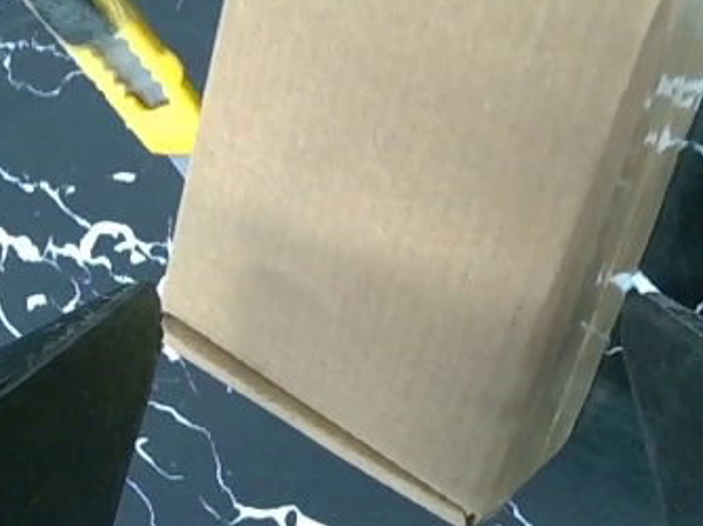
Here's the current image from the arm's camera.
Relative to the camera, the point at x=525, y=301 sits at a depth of 147mm.
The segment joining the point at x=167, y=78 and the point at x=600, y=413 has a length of 138mm.
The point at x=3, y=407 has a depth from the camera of 96mm.
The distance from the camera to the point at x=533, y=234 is 144mm.
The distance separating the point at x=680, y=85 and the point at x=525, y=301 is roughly 53mm.
